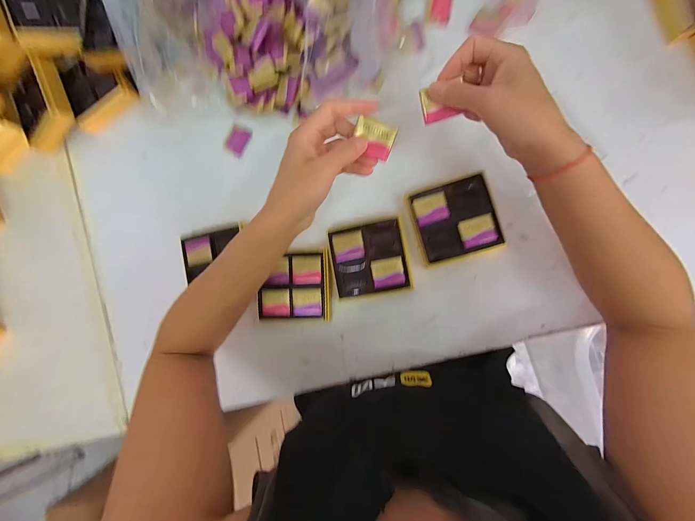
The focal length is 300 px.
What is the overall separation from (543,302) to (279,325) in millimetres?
341

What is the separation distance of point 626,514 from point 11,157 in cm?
85.0

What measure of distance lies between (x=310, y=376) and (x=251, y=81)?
0.420 meters

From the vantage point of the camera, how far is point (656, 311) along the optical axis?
0.254m

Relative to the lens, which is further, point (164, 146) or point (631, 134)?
point (164, 146)

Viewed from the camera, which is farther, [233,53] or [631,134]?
[233,53]

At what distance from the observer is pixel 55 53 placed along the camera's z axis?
1.504 feet

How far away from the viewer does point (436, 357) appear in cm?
38.6

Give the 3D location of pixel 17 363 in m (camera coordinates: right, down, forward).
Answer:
(-0.646, 0.202, 0.581)

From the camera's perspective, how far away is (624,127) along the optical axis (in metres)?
0.347

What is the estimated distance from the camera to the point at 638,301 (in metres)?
0.264

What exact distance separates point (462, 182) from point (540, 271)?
5.75 inches

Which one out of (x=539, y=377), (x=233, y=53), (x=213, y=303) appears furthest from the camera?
(x=539, y=377)

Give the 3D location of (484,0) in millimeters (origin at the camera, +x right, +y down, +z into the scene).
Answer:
(175, -330, 377)

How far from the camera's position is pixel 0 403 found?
0.568m

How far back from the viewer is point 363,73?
0.392 meters

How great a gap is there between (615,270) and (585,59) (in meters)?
0.277

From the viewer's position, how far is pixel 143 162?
472mm

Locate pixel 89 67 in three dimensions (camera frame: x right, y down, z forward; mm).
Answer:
(-377, -281, 433)

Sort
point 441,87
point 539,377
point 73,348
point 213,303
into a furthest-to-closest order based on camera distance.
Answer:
point 539,377 > point 73,348 > point 213,303 > point 441,87

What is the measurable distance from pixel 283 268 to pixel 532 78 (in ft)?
1.062

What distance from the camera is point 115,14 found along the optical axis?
14.12 inches

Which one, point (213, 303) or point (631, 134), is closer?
point (213, 303)
